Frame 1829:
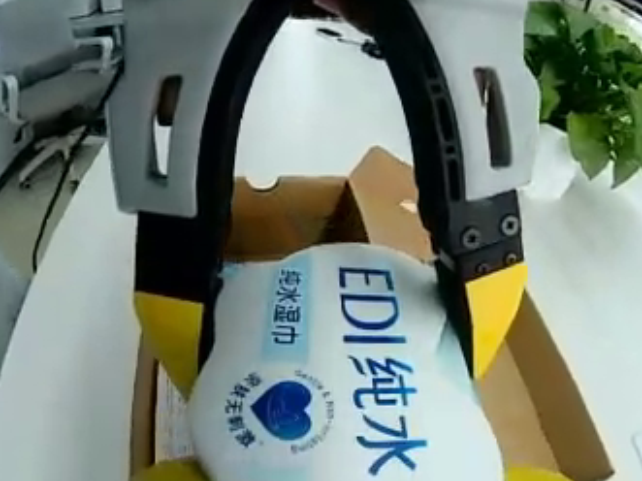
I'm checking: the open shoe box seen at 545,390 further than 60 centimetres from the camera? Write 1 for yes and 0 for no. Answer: 0
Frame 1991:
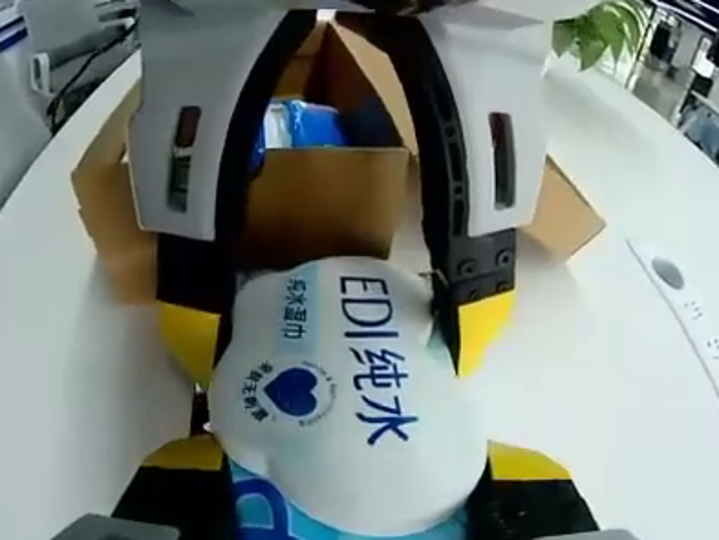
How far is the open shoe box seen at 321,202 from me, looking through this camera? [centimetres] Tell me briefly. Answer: It's roughly 17.2 centimetres from the lens.
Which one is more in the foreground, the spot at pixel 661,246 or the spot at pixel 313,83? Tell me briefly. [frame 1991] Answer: The spot at pixel 661,246, it seems.
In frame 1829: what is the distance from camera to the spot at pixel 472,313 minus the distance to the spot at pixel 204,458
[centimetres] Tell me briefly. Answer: Around 2.8 centimetres, I think.
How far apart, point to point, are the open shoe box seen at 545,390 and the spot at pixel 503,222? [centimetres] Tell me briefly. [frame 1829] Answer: About 25.7 centimetres.
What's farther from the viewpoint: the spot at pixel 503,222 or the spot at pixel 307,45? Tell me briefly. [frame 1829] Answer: The spot at pixel 307,45 is deeper.
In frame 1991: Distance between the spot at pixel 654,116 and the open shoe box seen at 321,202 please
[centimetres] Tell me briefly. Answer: It's about 97.4 centimetres.
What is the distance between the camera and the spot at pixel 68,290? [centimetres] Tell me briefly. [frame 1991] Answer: It's about 19.2 centimetres away.
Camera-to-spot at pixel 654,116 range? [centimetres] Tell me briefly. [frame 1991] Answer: That's 69.3 centimetres.
